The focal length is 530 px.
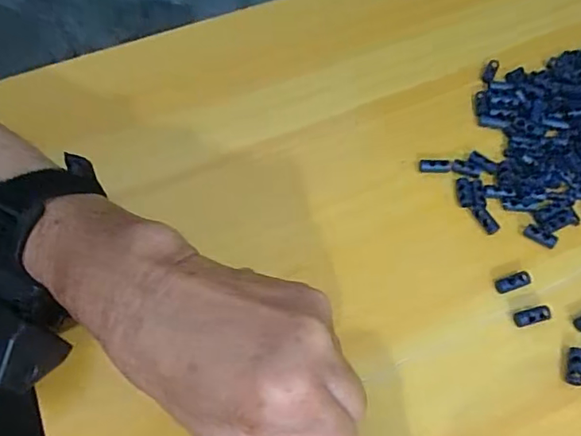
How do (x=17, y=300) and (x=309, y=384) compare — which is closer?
(x=309, y=384)

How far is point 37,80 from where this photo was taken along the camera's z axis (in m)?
0.380

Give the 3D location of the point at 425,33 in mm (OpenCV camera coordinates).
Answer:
(102, -139, 394)

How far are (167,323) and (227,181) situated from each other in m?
0.152

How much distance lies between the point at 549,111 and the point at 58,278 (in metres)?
0.310

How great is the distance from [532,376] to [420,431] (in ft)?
0.218

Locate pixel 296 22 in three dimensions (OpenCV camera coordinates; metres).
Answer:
(0.004, -0.153, 0.415)

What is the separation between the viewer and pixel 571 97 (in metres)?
0.349

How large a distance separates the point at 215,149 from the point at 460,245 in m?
0.167

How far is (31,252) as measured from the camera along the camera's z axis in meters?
0.228

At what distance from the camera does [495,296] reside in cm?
29.0

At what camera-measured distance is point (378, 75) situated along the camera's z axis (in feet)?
1.262

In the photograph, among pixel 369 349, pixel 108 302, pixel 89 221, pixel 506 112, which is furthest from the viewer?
pixel 506 112

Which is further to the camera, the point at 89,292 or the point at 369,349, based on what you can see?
the point at 369,349

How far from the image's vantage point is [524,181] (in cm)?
31.8

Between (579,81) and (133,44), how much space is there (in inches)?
12.59

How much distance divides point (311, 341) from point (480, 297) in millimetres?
143

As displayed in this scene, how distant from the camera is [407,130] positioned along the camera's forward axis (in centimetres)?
35.8

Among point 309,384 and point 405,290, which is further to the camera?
point 405,290

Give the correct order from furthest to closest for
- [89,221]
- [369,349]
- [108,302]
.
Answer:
[369,349] > [89,221] > [108,302]

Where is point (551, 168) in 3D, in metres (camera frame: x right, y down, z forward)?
(0.162, -0.031, 0.322)

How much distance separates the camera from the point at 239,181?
1.095ft

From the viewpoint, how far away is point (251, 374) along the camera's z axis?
0.181 m
